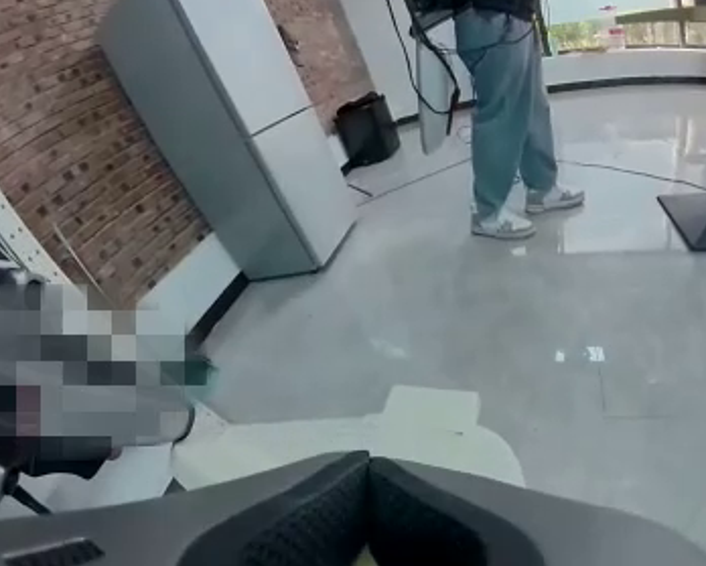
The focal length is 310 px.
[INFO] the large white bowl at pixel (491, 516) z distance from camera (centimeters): not found
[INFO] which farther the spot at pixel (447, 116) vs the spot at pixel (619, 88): spot at pixel (619, 88)
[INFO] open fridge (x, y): not in frame
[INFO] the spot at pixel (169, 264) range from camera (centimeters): 135.6
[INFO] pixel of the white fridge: (232, 96)
